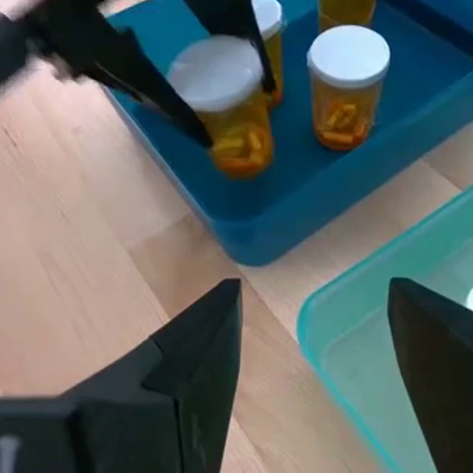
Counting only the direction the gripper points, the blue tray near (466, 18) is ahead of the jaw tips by 268 mm.
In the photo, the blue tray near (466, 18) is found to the right of the gripper.
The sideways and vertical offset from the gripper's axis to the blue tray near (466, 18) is 132 mm to the right and 77 mm up.
